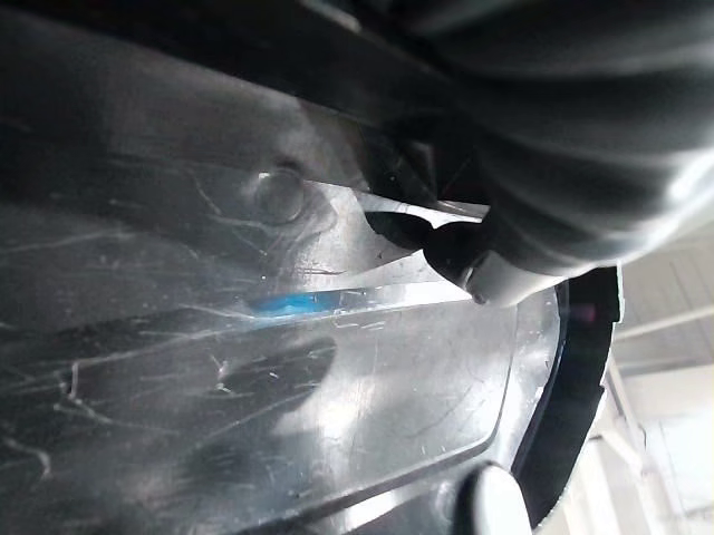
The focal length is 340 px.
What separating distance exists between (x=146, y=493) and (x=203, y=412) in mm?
19

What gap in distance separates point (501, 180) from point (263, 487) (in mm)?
96

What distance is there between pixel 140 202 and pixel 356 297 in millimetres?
61

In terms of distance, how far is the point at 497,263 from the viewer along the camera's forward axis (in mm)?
92

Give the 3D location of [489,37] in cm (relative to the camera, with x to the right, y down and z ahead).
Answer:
(1.7, -3.4, 4.8)

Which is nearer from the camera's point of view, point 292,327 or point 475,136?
point 475,136

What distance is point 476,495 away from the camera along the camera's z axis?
0.143 meters

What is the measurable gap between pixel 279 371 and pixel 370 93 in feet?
0.237

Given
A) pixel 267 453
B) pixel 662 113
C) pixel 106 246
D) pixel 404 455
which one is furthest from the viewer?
pixel 404 455

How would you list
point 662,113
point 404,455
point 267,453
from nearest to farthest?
point 662,113 → point 267,453 → point 404,455

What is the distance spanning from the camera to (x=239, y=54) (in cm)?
6.3

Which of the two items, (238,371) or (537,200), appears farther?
(238,371)

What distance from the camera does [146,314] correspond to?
0.070m

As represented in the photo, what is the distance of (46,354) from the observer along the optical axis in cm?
6.1

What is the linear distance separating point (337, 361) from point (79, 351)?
61 millimetres

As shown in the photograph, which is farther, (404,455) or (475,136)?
(404,455)

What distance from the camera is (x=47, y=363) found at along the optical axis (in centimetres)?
6.1

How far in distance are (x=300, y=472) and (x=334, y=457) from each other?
1.1 centimetres

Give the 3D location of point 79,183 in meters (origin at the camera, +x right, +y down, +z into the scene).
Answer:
(-0.054, -0.017, 0.062)

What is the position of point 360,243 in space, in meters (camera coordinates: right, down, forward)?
(-0.002, -0.010, 0.105)

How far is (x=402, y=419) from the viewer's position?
0.120 m

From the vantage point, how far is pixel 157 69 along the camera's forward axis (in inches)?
2.46

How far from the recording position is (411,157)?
0.107 metres
